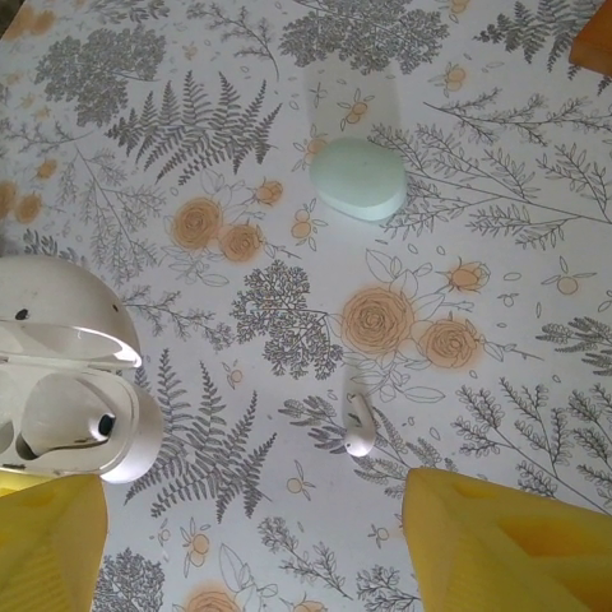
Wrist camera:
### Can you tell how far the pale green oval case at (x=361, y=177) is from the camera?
28.8 centimeters.

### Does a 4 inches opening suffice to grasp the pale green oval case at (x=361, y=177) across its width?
Yes.

